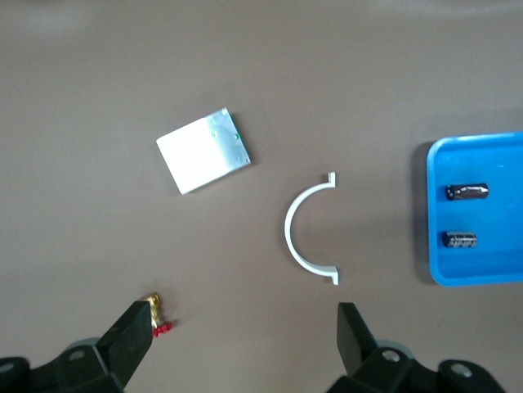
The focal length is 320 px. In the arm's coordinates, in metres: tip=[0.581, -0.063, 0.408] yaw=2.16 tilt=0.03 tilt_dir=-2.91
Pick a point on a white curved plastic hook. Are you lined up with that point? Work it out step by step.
White curved plastic hook: at (322, 270)
Where the gripper would land: (256, 220)
Gap right in the image ≈ 0.116 m
Gap up in the image ≈ -0.089 m
Image right, in the arm's axes = (cos(yaw), sin(yaw)) = (cos(2.16), sin(2.16)) = (-0.556, 0.831)
Image up, in the arm's axes = (-sin(yaw), cos(yaw)) = (-0.831, -0.556)
Move = gap right × image right + gap up × image up = 0.116 × (-0.556, 0.831) + (-0.089) × (-0.831, -0.556) = (0.009, 0.146) m
Goal = tip + move = (0.581, -0.063) + (0.009, 0.146) = (0.590, 0.083) m
Length of the move = √(0.009² + 0.146²) = 0.146 m
Lined up (within 0.02 m)? 0.146 ≥ 0.02, so no
